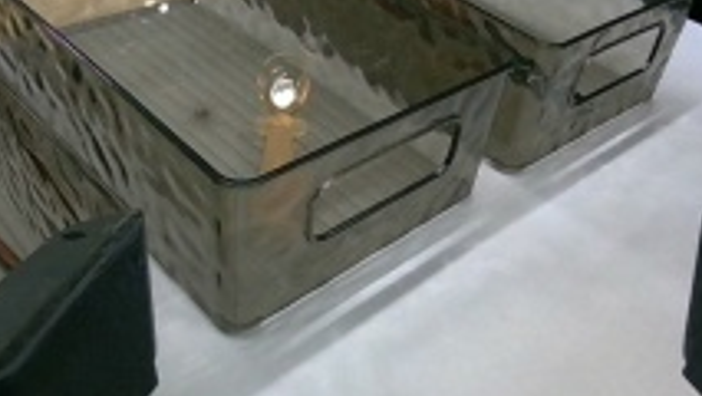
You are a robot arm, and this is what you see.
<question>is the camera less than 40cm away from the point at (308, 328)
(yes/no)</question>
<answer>Yes</answer>
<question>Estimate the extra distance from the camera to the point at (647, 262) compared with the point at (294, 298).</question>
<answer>4.6cm</answer>
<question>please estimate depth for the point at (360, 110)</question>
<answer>39.8cm</answer>
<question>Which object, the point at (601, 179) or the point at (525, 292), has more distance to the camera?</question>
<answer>The point at (601, 179)</answer>
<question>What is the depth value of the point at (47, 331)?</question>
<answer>7.1cm</answer>
